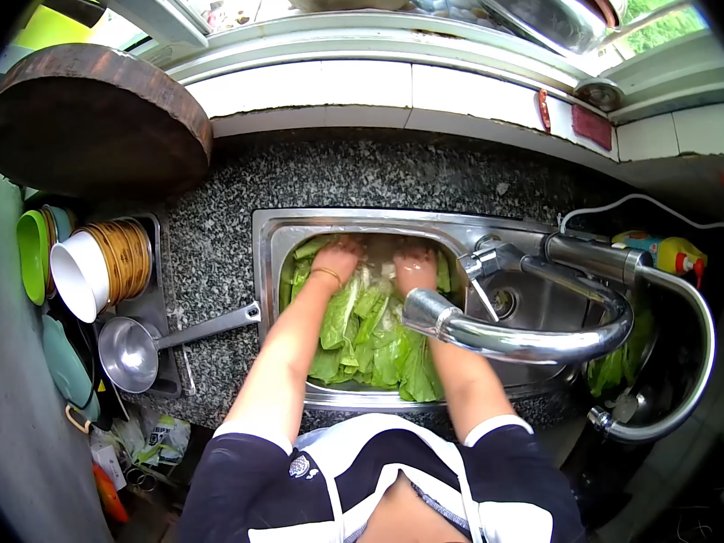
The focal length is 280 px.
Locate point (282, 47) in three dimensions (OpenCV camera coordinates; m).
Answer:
(-0.095, -0.268, 0.243)

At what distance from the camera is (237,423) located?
0.244 meters

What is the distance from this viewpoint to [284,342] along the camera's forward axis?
0.339 m

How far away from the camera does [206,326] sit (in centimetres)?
41.6

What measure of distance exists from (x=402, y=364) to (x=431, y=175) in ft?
1.149

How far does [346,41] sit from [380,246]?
1.282ft

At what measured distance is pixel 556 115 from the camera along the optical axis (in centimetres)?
25.0

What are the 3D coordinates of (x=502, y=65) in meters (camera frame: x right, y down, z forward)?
(0.167, -0.250, 0.234)

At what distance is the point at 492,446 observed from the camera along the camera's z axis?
24.5 cm

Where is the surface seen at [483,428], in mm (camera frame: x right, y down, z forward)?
(145, 186, 271)

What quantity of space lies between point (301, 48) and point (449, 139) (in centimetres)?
24.1

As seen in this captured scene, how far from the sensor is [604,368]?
1.256 ft

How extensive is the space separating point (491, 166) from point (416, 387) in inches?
16.41

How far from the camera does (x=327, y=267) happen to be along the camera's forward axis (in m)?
0.518

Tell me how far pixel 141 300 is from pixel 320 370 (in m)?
0.435

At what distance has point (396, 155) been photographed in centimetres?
40.6

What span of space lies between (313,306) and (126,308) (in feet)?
1.560

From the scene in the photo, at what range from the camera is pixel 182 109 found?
0.197 m
